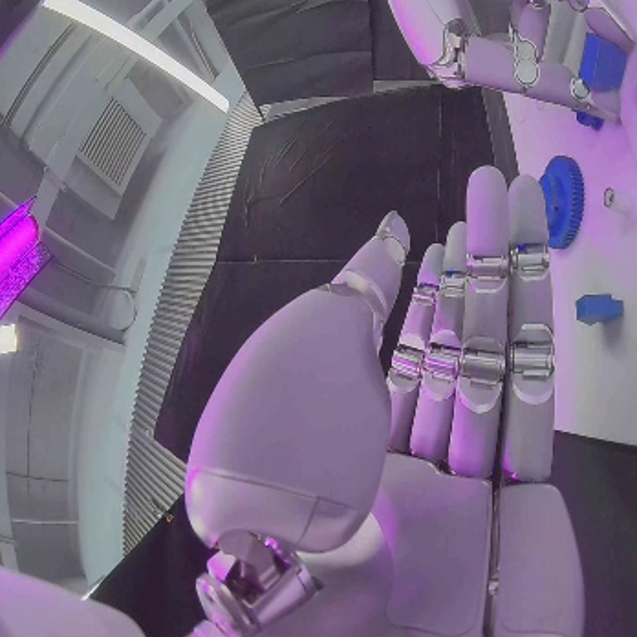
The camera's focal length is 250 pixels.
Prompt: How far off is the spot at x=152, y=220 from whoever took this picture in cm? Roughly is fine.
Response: 178

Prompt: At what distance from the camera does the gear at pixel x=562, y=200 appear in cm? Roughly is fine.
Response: 10

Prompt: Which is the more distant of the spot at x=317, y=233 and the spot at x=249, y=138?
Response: spot at x=249, y=138

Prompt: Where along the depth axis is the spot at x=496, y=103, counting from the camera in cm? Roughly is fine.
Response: 24

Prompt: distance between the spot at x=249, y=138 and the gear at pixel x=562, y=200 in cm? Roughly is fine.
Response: 194

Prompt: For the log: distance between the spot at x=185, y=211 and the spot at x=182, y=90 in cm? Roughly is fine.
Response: 120

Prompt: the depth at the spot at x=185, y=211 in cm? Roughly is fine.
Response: 177

